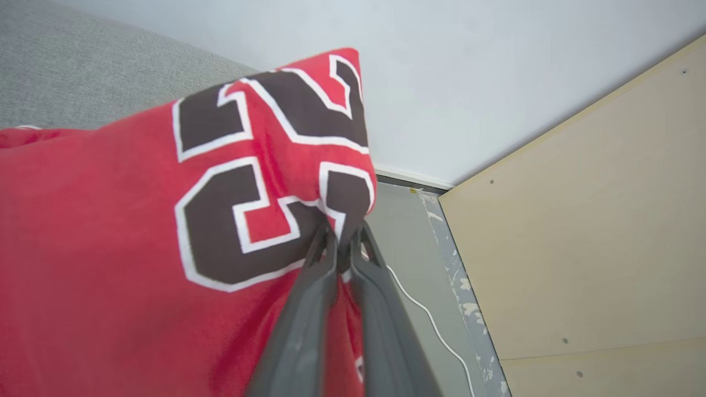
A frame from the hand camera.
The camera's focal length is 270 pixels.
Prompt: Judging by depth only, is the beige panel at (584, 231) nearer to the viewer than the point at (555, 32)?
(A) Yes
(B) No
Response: B

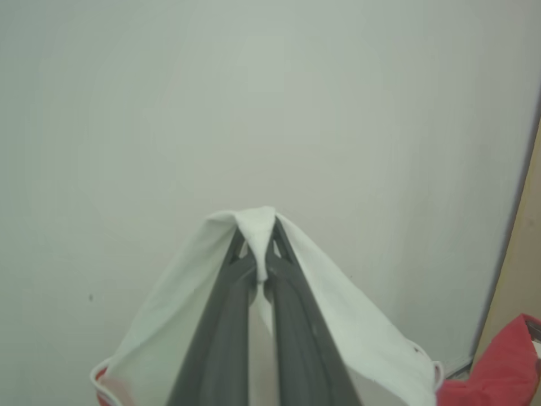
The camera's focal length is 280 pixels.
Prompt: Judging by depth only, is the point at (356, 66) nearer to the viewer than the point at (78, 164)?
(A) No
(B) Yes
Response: A

